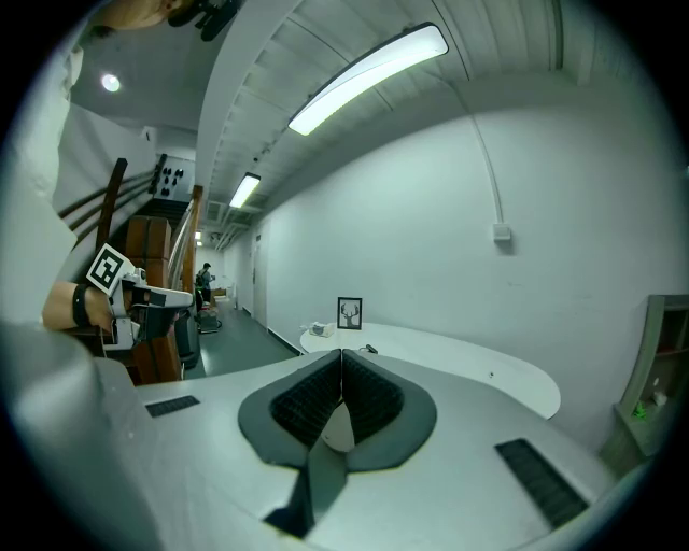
Operator: Which is further into the scene, the point at 271,198 or the point at 323,305?
Robot: the point at 271,198
Operator: From the point at 298,165, how far is the point at 236,333?
Robot: ~2.98 metres
Operator: In this picture, how far from the camera is the point at 440,229?
Robot: ~0.88 metres
Operator: At what distance from the camera does the point at 298,165 appear?
Robot: ~2.07 metres
Operator: Compute the depth difference, the point at 256,211 minus the point at 236,333.
Robot: ~0.74 metres
Operator: Could you estimate how far the point at 385,310 is from the camera?
Robot: ~1.13 metres
Operator: How far is the point at 440,229 located from the point at 271,198?
Robot: ~3.12 metres
Operator: How far off is the point at 385,310 from the point at 323,305?
Robot: ~0.71 metres
